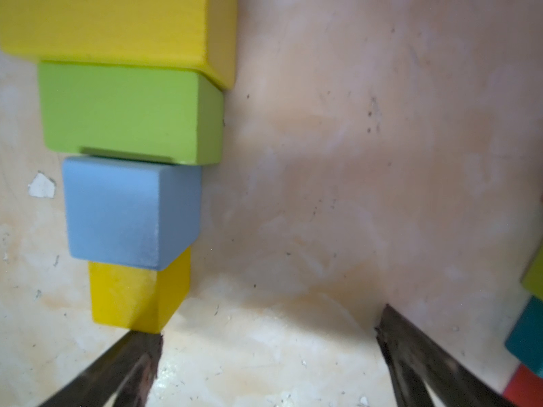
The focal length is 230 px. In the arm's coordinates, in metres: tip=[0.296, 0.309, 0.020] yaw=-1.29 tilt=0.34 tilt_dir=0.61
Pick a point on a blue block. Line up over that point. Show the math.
Blue block: pixel (133, 202)
Going straight down, the gripper lands at: (274, 316)
Gap right in the image: about -0.038 m
Gap up in the image: about 0.053 m
Image right, in the arm's axes = (cos(yaw), sin(yaw)) = (cos(-1.29), sin(-1.29)) = (0.277, -0.961)
Image up, in the arm's axes = (-sin(yaw), cos(yaw)) = (0.961, 0.277)
Move = gap right * image right + gap up * image up = -0.038 * (0.277, -0.961) + 0.053 * (0.961, 0.277) = (0.040, 0.051) m
Goal = tip + move = (0.296, 0.309) + (0.040, 0.051) = (0.336, 0.360) m
Distance to move = sqrt(0.040^2 + 0.051^2) = 0.065 m
Lined up to begin with (within 0.02 m)? 0.065 >= 0.02, so no
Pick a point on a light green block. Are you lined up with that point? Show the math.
Light green block: pixel (114, 111)
Going straight down, the gripper lands at: (274, 316)
Gap right in the image: about -0.044 m
Gap up in the image: about 0.077 m
Image right, in the arm's axes = (cos(yaw), sin(yaw)) = (cos(-1.29), sin(-1.29)) = (0.277, -0.961)
Image up, in the arm's axes = (-sin(yaw), cos(yaw)) = (0.961, 0.277)
Move = gap right * image right + gap up * image up = -0.044 * (0.277, -0.961) + 0.077 * (0.961, 0.277) = (0.062, 0.064) m
Goal = tip + move = (0.296, 0.309) + (0.062, 0.064) = (0.358, 0.373) m
Distance to move = sqrt(0.062^2 + 0.064^2) = 0.089 m
Lined up (within 0.02 m)? 0.089 >= 0.02, so no
